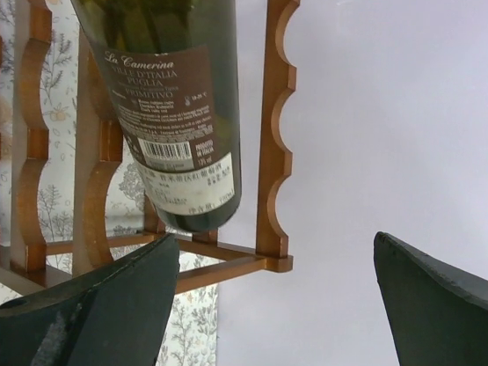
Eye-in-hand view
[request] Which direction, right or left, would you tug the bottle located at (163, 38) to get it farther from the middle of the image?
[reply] Left.
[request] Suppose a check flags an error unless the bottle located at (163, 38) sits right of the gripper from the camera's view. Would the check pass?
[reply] No.
